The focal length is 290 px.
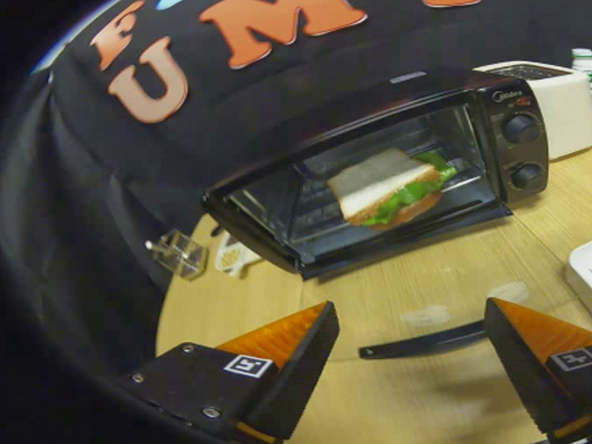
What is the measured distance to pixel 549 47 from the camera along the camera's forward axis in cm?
36.0

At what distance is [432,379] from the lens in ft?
0.69

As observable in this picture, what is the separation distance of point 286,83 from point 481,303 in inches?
24.45

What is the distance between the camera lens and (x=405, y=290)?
0.30 metres

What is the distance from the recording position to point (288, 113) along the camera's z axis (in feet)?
2.15

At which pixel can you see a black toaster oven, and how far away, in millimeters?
(515,143), 206 millimeters

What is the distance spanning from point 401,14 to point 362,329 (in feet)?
2.15

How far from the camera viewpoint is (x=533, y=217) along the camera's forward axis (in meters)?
0.25

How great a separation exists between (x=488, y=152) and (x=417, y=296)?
193 mm

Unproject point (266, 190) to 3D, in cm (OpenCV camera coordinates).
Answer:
(-4.2, -4.7, 39.0)

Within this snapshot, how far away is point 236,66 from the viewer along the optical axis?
57.5cm

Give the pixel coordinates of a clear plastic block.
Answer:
(179, 253)

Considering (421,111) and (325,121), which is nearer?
(421,111)

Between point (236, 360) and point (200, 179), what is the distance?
2.770 feet

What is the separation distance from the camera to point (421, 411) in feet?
0.64

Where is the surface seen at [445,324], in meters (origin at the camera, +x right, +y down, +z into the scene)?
(0.137, 0.121, 0.240)

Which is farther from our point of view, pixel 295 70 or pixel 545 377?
pixel 295 70

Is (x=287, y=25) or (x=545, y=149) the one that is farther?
(x=287, y=25)

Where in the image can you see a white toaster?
(563, 104)

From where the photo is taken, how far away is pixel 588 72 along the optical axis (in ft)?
0.69
